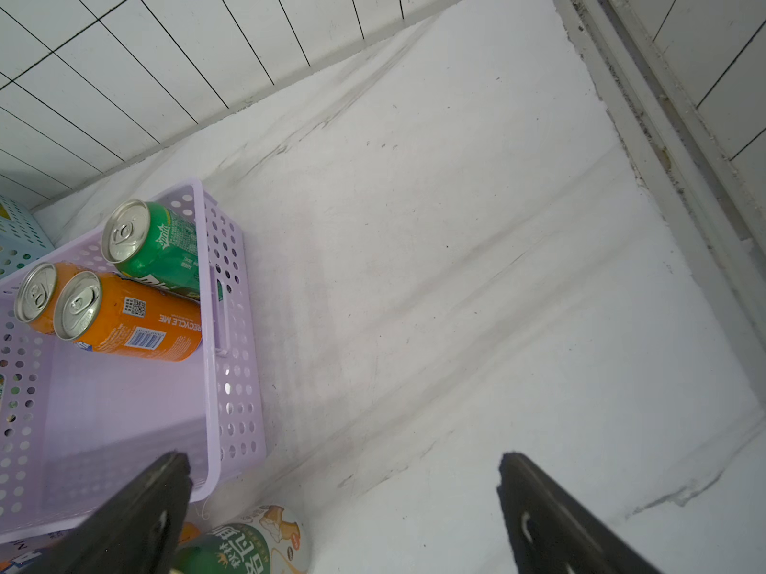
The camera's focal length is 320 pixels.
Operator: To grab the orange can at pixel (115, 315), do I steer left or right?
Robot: Left.
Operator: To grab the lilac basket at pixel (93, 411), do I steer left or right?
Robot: Left.
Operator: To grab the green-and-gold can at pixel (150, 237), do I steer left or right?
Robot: Left.
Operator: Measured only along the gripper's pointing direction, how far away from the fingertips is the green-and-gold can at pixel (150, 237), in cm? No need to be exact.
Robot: That'd be 19 centimetres.
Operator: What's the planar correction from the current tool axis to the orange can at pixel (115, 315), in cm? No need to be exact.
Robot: In the gripper frame, pointing the fingers straight at the orange can at pixel (115, 315) calls for a shift of 19 centimetres to the left and 5 centimetres down.
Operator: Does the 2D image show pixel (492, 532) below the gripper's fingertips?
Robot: Yes.
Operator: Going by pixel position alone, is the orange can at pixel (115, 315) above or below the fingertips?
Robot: The orange can at pixel (115, 315) appears above the fingertips in the photo.
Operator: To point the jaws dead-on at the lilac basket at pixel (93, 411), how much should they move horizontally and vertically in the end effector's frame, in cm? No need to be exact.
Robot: Move 30 centimetres to the left and 21 centimetres down.
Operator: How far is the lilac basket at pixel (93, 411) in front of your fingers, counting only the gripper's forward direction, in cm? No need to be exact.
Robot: Roughly 21 centimetres ahead of the tips.
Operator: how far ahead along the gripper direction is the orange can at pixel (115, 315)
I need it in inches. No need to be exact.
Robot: Around 6 inches to go.
